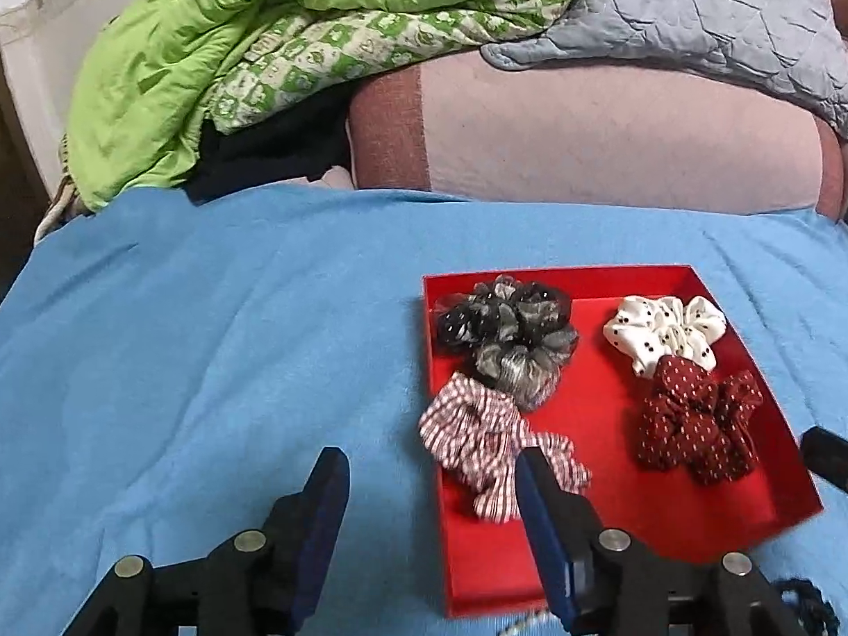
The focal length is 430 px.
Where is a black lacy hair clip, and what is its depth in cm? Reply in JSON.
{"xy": [515, 330], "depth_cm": 27.3}
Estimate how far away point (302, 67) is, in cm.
41.5
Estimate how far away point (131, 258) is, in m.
0.408
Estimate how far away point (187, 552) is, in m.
0.206
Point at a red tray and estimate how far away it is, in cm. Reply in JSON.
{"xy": [689, 521], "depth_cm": 21.0}
